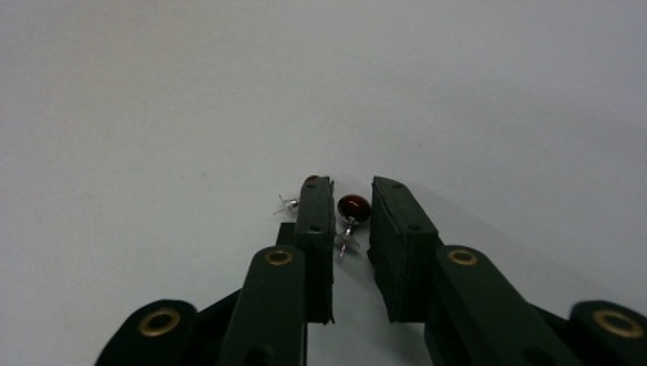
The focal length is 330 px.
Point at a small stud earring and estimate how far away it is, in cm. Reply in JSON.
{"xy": [353, 206], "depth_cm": 9.7}
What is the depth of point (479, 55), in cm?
14.6
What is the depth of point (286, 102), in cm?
14.6
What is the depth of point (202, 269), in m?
0.116
